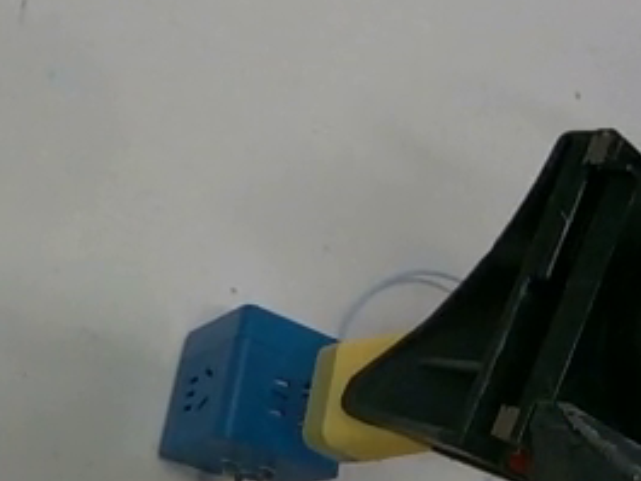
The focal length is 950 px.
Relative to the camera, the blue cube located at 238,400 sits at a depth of 37 cm.
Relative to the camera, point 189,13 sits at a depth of 49 cm.
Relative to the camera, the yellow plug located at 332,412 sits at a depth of 33 cm.
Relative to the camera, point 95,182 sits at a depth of 43 cm.
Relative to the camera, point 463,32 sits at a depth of 62 cm.
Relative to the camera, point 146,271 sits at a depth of 43 cm.
